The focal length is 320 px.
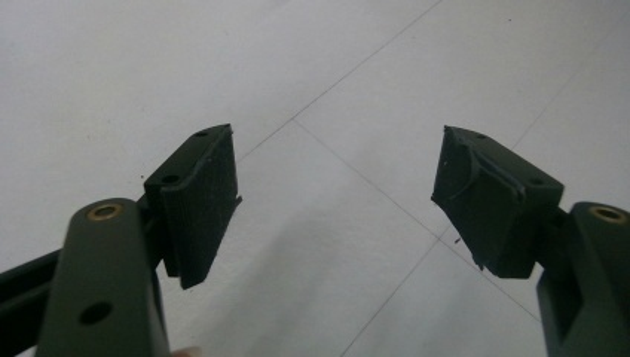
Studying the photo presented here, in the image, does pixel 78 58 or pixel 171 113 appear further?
pixel 78 58

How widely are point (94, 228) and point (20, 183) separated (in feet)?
0.414

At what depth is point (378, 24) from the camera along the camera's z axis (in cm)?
20.1

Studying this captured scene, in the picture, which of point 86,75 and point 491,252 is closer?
point 491,252

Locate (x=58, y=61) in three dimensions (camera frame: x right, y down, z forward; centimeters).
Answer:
(-15.4, -7.0, 19.1)

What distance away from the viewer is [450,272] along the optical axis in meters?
0.131

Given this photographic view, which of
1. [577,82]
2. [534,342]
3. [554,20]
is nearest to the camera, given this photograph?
[534,342]

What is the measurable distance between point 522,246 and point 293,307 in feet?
0.273

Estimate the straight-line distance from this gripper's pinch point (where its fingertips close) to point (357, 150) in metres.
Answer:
0.055

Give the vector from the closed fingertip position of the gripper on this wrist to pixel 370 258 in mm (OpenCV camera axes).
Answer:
(18, 38, 27)

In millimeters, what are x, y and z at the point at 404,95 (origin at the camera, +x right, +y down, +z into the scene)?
(49, -45, 175)

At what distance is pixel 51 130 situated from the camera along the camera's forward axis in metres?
0.168

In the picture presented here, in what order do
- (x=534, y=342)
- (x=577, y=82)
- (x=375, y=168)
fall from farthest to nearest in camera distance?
(x=577, y=82)
(x=375, y=168)
(x=534, y=342)

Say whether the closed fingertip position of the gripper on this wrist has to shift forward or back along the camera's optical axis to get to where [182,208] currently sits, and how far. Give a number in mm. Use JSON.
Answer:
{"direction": "back", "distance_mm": 31}

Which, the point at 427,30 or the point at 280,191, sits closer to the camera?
the point at 280,191

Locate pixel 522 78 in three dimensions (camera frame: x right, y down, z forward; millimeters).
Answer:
(116, -56, 179)

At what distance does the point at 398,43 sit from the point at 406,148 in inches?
2.92

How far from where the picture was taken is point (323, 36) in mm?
198

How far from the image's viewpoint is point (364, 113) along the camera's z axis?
0.170 metres

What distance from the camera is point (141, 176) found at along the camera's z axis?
0.155 m

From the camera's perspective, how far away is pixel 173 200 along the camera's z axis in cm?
7.5

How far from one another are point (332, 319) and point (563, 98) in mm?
167

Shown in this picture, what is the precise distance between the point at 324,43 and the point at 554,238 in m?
0.162

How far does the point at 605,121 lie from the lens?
16.5cm

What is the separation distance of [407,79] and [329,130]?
5.6cm

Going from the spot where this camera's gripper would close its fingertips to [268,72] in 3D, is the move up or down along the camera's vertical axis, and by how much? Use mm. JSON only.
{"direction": "up", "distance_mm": 56}

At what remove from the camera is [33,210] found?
0.482 feet
